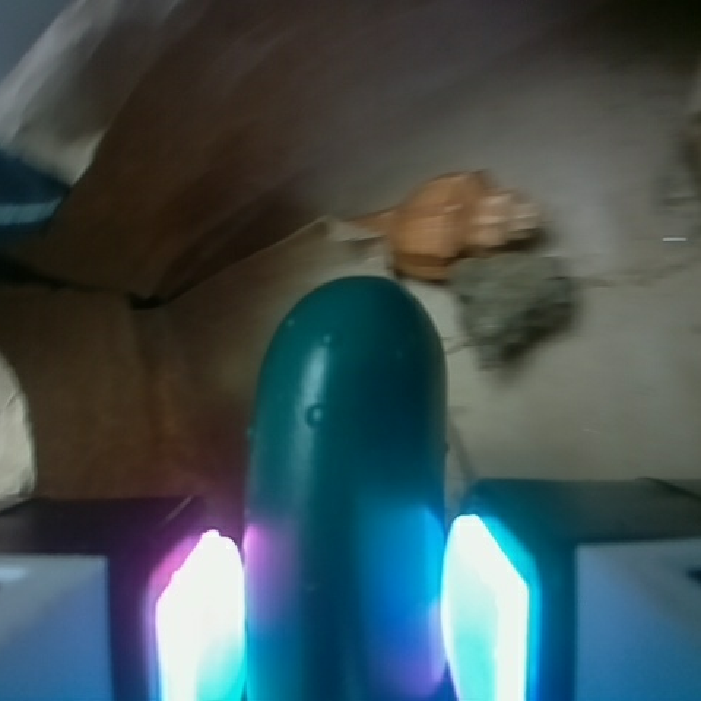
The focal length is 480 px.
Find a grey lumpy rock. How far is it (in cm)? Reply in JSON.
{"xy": [516, 295], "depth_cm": 13.4}
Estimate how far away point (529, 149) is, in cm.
15.8
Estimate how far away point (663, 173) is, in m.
0.145
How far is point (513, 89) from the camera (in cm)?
15.7
